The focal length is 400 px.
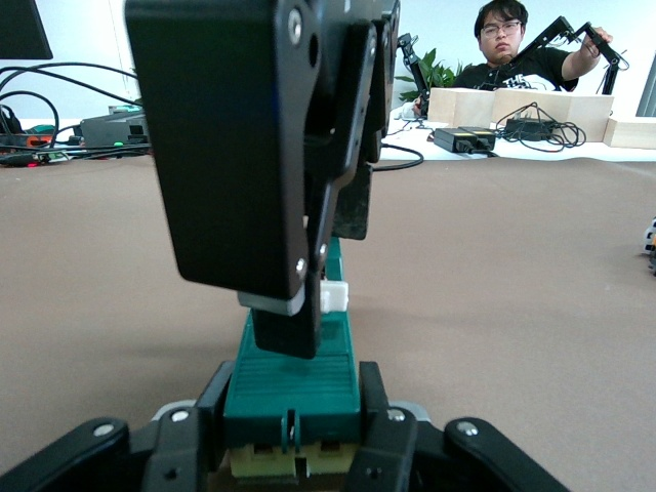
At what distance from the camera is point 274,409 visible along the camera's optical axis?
121 mm

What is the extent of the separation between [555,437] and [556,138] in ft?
2.686

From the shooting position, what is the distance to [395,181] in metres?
0.492

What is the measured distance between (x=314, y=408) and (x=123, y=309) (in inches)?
6.19

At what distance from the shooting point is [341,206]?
18.1 cm

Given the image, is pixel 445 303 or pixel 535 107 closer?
pixel 445 303

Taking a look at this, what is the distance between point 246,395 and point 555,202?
1.319 ft

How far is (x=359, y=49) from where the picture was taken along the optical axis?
0.338ft

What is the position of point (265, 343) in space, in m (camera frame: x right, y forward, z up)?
(-0.021, 0.128, -0.030)

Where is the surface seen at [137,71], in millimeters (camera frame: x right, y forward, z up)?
(-37, 74, 34)

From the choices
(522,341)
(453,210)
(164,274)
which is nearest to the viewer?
(522,341)

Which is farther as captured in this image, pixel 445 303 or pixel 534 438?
pixel 445 303

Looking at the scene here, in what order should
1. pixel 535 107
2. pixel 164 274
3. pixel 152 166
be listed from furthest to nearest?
pixel 535 107 → pixel 152 166 → pixel 164 274

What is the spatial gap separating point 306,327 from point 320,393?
0.077 ft

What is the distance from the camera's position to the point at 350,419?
12.0cm

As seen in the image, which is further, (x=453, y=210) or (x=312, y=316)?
(x=453, y=210)

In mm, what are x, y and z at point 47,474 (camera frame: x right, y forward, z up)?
(-65, 91, -51)

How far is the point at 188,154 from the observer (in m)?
0.082

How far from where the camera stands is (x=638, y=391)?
0.168 meters

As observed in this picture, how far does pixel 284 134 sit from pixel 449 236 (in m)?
0.273

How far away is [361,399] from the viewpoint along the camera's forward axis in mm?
133

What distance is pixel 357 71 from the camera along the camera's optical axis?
104mm

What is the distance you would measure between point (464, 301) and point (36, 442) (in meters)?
0.211
